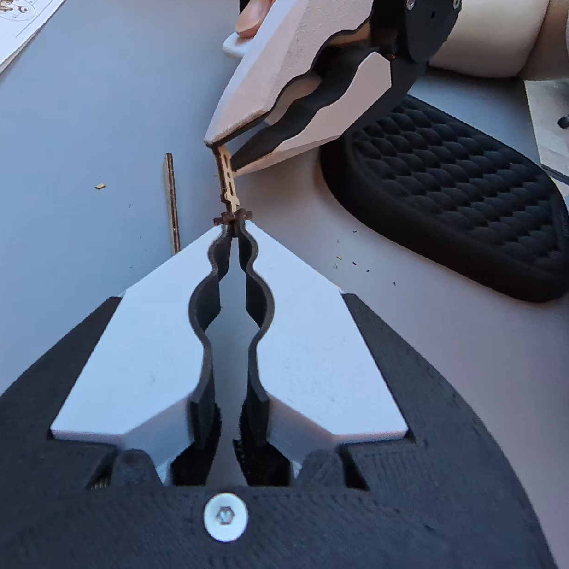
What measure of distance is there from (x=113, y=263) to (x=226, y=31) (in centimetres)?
20.6

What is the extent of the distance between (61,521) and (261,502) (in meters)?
0.027

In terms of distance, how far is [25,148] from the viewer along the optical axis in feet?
0.523

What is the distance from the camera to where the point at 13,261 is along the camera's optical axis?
5.48 inches

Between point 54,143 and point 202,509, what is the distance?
18.5cm

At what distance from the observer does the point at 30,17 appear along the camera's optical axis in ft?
0.621

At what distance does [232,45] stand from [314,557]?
0.189 metres

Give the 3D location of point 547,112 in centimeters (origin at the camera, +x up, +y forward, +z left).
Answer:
(98.2, 223.3, -144.4)

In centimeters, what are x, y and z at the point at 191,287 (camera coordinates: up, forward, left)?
(0.0, 9.6, 2.5)

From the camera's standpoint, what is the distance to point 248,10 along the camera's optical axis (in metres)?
0.160

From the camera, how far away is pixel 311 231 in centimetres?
21.1

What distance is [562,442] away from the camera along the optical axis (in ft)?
0.722

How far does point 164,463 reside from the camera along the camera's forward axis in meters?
0.074

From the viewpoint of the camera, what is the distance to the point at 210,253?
111 mm

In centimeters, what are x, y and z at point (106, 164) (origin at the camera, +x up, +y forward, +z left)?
(6.1, 17.4, 9.1)

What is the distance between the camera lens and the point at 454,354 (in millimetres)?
215
